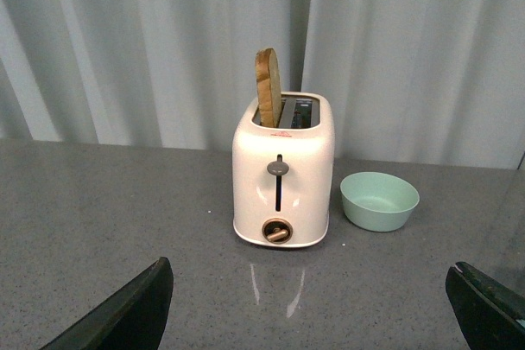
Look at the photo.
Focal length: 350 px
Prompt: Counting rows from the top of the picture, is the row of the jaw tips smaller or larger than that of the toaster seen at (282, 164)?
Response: larger

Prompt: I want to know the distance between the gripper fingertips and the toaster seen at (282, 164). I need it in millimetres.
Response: ~286 mm

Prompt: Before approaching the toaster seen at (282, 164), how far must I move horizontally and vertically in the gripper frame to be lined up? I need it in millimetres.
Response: left 1 mm and down 88 mm

